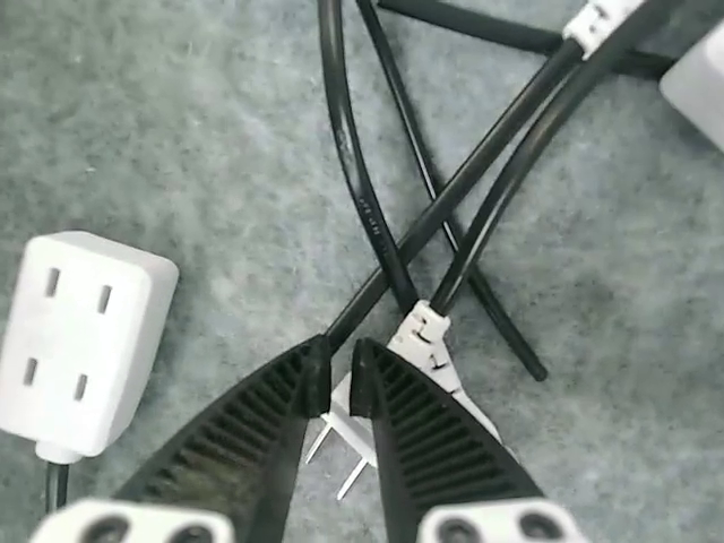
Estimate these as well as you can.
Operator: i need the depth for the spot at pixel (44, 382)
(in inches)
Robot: around 4.7 in
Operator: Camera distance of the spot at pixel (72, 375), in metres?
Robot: around 0.119 m
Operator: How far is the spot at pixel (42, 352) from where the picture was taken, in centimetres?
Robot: around 11.8 cm
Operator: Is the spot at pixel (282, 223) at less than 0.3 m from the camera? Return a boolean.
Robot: true
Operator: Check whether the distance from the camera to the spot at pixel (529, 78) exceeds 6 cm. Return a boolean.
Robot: true
